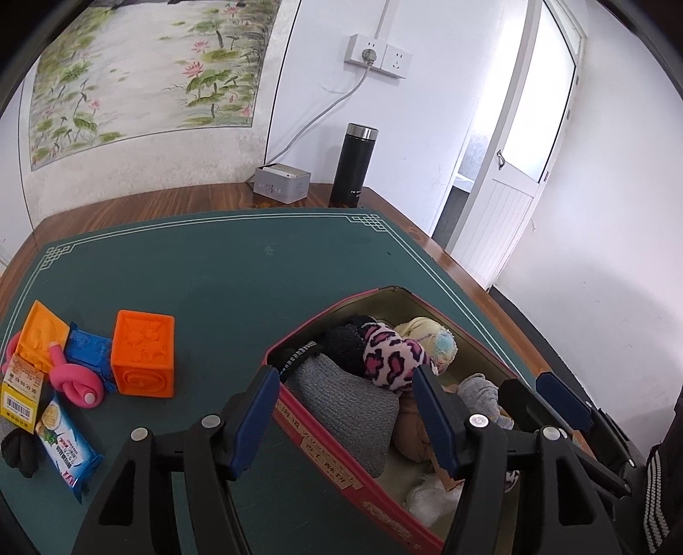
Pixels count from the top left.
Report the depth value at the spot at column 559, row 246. 1.119 m from the camera.
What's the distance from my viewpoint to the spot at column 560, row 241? About 1.107 m.
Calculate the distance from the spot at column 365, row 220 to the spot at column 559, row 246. Looks like 1.340 m.
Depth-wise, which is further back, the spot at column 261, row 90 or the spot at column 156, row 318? The spot at column 261, row 90 is deeper.
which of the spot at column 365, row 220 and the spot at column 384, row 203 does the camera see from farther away The spot at column 384, row 203, it's more distant.
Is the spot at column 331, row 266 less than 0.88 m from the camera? yes
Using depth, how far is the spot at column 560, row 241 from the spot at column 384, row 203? Around 1.226 m, point to point.
